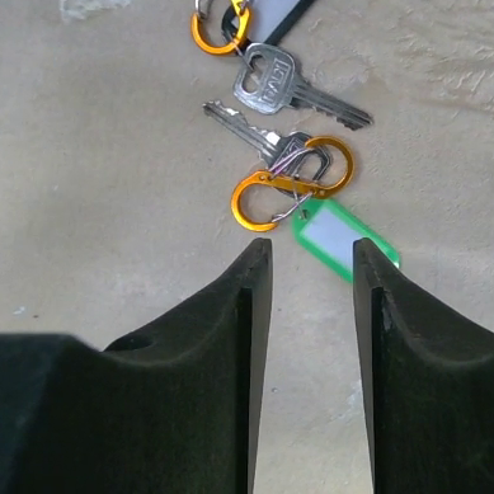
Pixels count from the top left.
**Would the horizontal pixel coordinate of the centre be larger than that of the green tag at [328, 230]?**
No

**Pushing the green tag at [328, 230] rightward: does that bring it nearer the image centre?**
No

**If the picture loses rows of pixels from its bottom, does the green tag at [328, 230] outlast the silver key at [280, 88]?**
No

